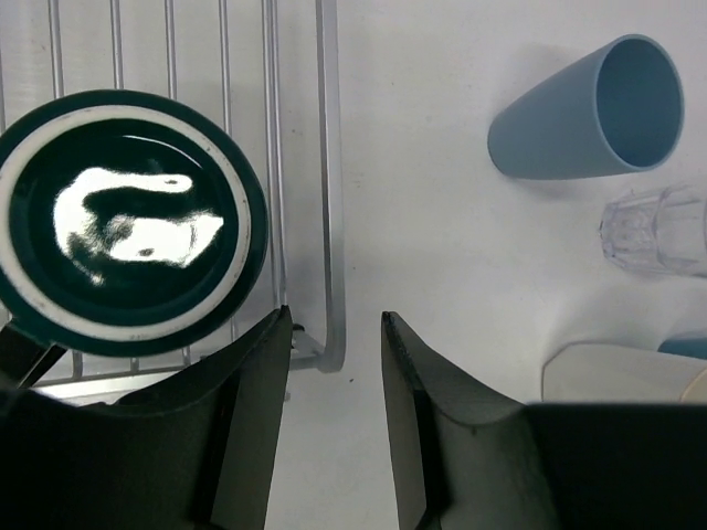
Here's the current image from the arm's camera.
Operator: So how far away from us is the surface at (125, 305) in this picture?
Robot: around 12.7 centimetres
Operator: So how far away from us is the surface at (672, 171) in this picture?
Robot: around 41.7 centimetres
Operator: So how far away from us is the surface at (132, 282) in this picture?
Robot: around 12.8 centimetres
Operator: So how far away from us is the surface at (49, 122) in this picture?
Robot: around 11.8 centimetres
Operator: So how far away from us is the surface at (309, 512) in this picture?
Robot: around 28.8 centimetres
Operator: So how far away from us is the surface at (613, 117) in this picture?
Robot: around 29.6 centimetres
